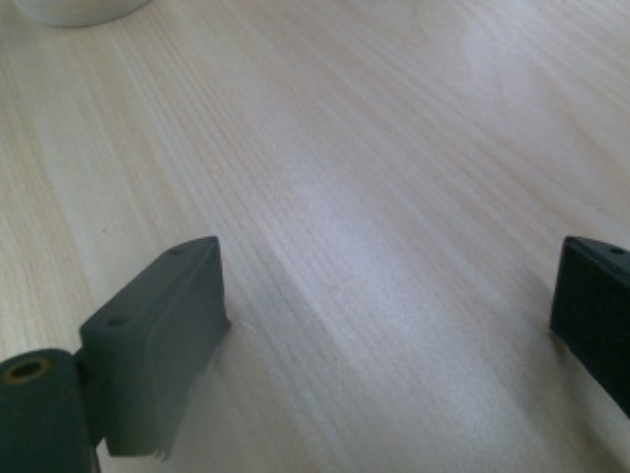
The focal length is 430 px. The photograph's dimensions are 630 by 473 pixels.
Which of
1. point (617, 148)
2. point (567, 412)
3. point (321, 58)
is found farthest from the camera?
point (321, 58)

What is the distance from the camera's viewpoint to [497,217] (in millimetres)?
116

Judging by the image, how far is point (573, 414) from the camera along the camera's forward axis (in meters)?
0.090

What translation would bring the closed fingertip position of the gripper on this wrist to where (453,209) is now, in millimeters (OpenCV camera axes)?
(21, -14, 7)

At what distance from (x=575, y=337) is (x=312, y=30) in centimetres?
13.7

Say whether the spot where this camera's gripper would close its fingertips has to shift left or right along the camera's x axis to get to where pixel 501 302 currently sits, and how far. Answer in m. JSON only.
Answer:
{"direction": "right", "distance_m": 0.029}

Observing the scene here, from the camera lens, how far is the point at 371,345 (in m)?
0.102

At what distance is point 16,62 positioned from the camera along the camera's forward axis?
0.540 ft

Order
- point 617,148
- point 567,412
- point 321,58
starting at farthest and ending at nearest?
point 321,58 > point 617,148 > point 567,412

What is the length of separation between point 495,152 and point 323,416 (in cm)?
9.0

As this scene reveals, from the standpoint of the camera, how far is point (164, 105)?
5.82 inches

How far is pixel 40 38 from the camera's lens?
0.559 feet

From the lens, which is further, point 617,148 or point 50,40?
point 50,40

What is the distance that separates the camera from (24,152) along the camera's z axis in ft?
0.468

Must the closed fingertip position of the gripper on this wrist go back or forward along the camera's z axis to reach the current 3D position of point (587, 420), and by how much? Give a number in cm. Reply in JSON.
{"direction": "back", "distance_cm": 2.2}

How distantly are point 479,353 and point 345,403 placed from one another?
3.4 cm

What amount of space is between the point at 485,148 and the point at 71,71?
5.77 inches

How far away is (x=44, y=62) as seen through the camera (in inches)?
6.44

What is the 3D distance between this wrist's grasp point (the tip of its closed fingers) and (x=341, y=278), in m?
0.012

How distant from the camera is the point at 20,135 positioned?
0.147 meters

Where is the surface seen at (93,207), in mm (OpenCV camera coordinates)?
(-64, -8, 130)

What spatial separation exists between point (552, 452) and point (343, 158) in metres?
0.092

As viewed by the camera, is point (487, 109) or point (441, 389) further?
point (487, 109)

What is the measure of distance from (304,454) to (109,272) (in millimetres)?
70

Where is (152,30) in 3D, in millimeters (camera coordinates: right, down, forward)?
(-62, -79, 168)

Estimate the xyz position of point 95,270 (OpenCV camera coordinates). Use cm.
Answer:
(-5.9, 0.9, 12.0)

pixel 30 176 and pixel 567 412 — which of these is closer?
pixel 567 412
